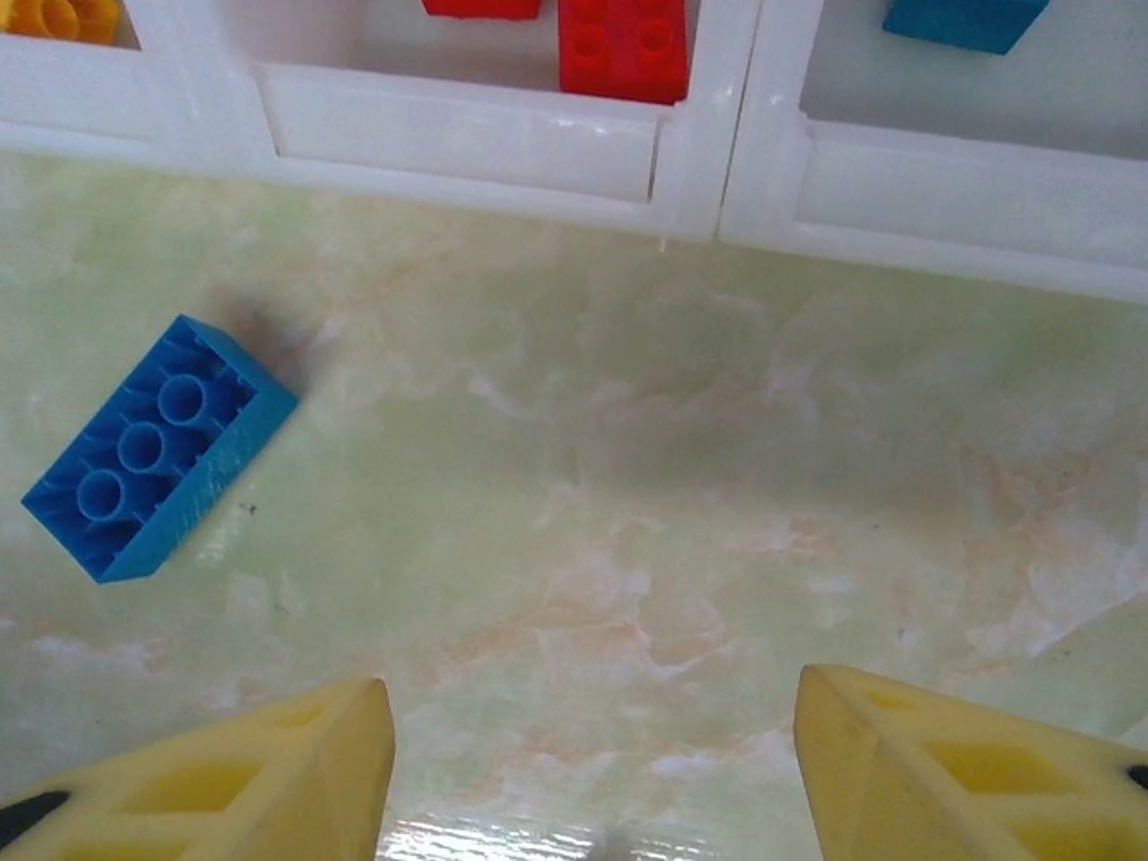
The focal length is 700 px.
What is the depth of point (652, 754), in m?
0.178
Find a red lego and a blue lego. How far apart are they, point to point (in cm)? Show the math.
Red lego: pixel (619, 45), depth: about 17.1 cm
Blue lego: pixel (198, 408), depth: about 18.2 cm
Gap across the image: about 14.1 cm
Depth gap = 18.2 - 17.1 = 1.1 cm
Straight-line distance = sqrt(gap across the image^2 + depth gap^2) = sqrt(14.1^2 + 1.1^2) = 14.1 cm
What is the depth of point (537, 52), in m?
0.195
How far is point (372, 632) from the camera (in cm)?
18.9
